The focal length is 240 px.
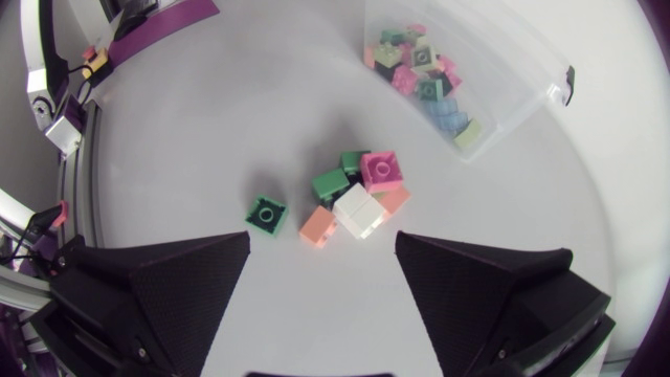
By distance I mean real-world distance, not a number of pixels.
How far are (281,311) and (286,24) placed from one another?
48.1cm

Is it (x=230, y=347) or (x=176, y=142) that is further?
(x=176, y=142)

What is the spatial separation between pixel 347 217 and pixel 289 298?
96 millimetres

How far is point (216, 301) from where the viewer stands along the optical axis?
7.0cm

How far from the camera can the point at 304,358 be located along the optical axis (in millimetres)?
177

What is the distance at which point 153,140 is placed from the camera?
0.271m

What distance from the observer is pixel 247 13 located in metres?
0.433

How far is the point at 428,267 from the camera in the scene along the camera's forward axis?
7.3 cm

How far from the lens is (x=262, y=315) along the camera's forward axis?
194 mm

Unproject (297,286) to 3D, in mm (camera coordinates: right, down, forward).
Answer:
(-26, 105, 210)

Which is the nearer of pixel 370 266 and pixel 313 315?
pixel 313 315

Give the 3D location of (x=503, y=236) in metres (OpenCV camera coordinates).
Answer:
(0.231, 0.078, 0.241)

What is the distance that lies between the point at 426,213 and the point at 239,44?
0.411 metres

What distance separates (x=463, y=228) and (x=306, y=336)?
0.687 ft

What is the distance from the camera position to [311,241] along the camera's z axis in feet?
0.664

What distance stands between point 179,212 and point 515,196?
1.463 feet

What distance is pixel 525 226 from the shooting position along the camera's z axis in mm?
247

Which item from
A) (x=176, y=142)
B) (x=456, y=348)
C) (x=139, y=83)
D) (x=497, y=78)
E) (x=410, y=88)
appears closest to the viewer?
(x=456, y=348)

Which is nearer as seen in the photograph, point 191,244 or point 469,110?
point 191,244

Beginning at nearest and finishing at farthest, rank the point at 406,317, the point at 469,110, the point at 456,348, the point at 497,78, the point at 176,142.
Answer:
1. the point at 456,348
2. the point at 497,78
3. the point at 406,317
4. the point at 469,110
5. the point at 176,142

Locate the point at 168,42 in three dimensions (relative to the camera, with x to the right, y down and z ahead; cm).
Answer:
(-35.4, -30.2, 38.5)

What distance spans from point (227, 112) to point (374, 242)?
0.807 feet

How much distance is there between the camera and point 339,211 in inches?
8.60
